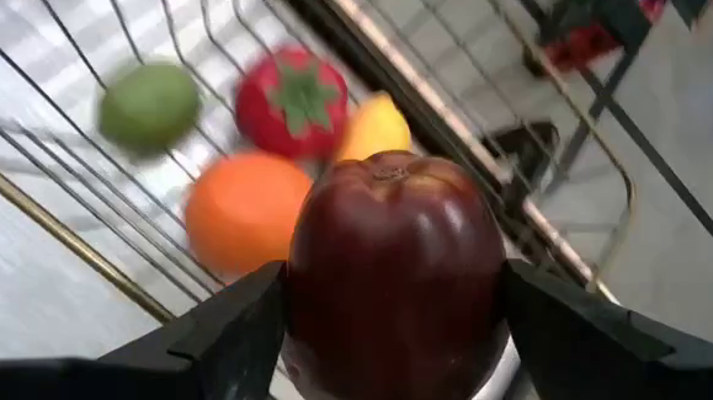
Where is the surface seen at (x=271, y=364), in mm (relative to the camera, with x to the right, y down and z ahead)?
(-21, 40, 96)

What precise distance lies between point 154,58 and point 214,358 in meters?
0.265

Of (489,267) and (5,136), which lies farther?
(5,136)

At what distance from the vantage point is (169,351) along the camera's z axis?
59 mm

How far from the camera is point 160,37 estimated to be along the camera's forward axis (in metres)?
0.275

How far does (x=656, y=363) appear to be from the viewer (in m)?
0.058

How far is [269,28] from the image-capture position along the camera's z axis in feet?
0.996

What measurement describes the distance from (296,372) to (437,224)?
55mm

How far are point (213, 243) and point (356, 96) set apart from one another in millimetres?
169

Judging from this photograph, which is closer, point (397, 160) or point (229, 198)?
point (397, 160)

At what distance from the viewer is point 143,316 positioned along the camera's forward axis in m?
0.247

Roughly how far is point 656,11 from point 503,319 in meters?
1.567

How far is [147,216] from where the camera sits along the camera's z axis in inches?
10.10

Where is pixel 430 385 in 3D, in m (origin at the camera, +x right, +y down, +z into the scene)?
(0.017, 0.044, 0.093)

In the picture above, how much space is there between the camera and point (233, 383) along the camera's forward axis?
0.242 feet

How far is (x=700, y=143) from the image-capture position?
72.63 inches

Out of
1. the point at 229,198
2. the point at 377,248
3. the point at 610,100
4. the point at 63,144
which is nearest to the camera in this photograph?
the point at 377,248

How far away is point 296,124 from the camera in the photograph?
0.796ft

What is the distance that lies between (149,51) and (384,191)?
0.826 feet

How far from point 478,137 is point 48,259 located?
0.319 metres

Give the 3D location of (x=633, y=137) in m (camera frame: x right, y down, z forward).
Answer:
(1.158, -0.262, 1.661)

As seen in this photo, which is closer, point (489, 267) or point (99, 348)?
point (489, 267)

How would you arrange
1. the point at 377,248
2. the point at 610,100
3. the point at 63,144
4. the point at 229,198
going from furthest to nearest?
the point at 610,100
the point at 63,144
the point at 229,198
the point at 377,248
